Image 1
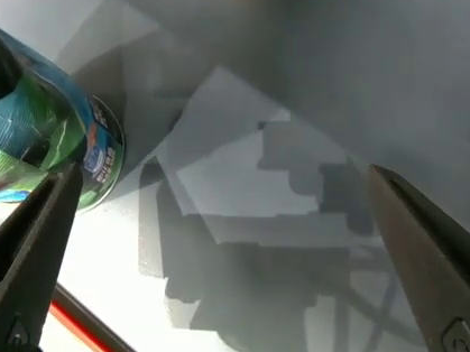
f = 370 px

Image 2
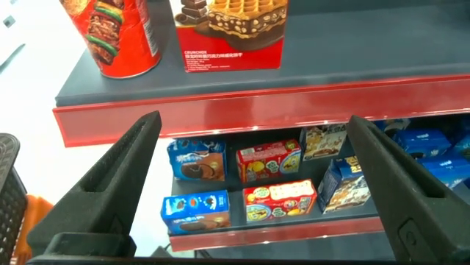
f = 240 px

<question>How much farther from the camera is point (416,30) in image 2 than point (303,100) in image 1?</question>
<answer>71 millimetres</answer>
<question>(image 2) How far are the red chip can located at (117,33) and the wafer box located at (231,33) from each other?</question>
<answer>About 100 millimetres</answer>
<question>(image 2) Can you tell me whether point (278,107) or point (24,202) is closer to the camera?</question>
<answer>Point (278,107)</answer>
